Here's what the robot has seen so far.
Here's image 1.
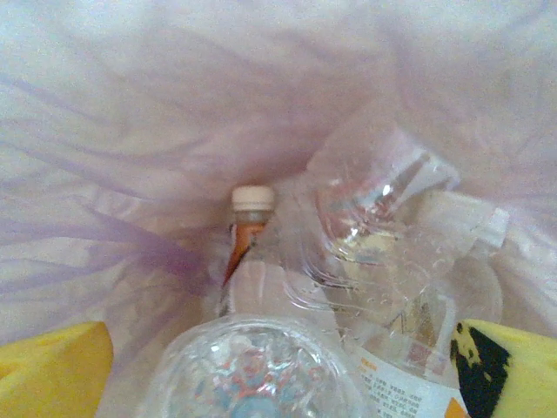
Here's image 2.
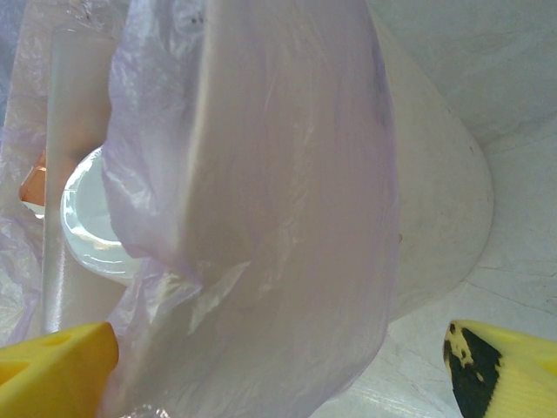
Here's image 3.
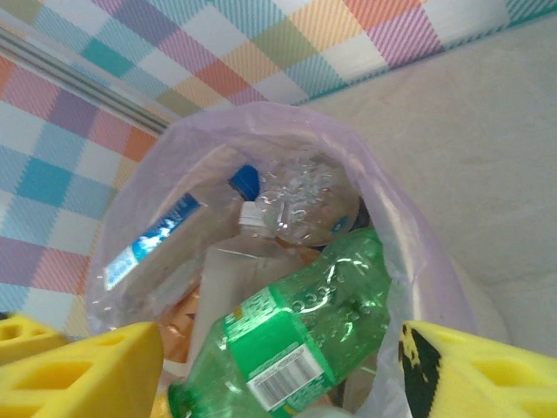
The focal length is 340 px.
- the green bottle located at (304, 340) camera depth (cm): 15.5
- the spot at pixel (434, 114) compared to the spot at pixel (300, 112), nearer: spot at pixel (300, 112)
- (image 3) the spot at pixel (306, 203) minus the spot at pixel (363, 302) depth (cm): 3.2
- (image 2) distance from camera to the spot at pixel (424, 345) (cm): 31.3
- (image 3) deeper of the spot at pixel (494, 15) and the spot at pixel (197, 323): spot at pixel (494, 15)
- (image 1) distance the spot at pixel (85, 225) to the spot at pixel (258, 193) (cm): 13.5
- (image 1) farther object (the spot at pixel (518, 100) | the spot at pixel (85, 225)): spot at pixel (85, 225)
